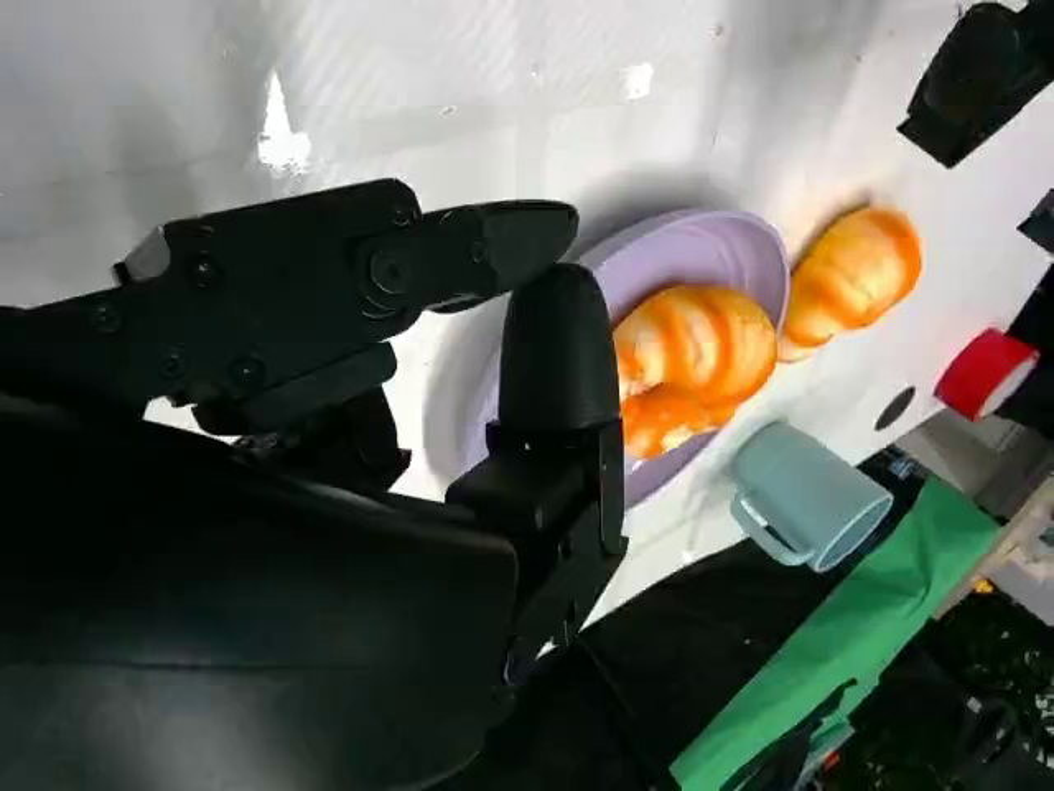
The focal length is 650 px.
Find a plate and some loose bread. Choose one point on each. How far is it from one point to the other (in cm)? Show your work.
Plate: at (733, 248), depth ≈ 30.0 cm
Loose bread: at (855, 272), depth ≈ 34.9 cm
Difference in the image plane ≈ 8.3 cm
Depth difference = 34.9 - 30.0 = 4.9 cm
Distance = sqrt(difference in the image plane^2 + depth difference^2) = sqrt(8.3^2 + 4.9^2) = 9.6 cm
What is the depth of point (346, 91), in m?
0.179
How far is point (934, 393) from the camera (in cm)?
70.0
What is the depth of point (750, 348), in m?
0.300
